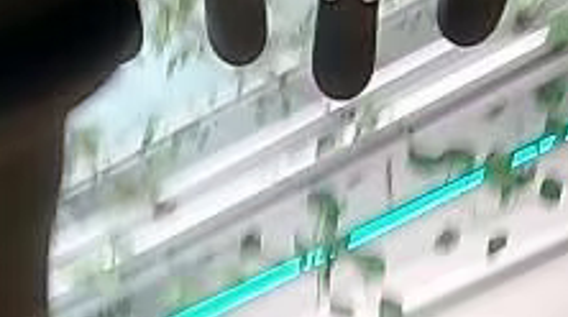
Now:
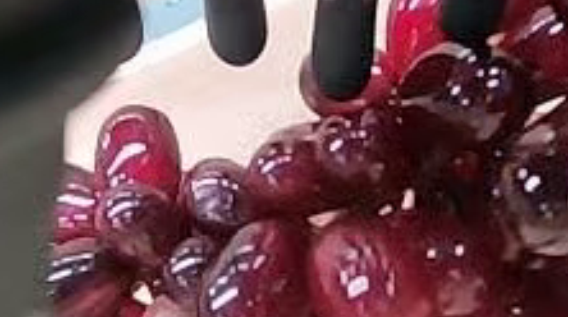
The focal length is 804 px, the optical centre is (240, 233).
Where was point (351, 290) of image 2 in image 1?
out of view
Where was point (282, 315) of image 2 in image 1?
out of view
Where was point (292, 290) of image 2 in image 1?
out of view
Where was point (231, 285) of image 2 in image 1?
out of view
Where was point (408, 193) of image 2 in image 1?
out of view
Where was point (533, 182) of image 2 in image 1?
out of view
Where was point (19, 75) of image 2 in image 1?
on the gripper
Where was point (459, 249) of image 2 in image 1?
out of view
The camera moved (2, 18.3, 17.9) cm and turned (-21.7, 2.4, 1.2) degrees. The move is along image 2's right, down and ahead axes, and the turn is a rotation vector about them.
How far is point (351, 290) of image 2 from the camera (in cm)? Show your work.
Match in image 1: out of view, so can't triangulate
Depth ≈ 14.0 cm
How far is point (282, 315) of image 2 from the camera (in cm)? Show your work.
Match in image 1: out of view, so can't triangulate
Depth ≈ 14.7 cm
